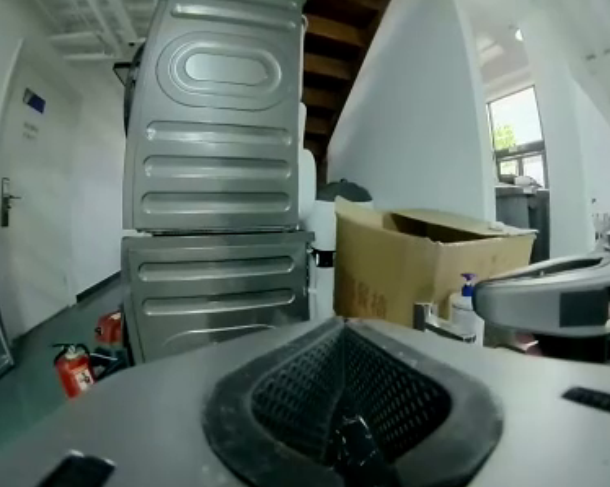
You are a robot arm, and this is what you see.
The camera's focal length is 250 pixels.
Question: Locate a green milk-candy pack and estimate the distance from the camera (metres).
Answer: not in this picture

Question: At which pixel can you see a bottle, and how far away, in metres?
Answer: <464, 308>, 0.503 m

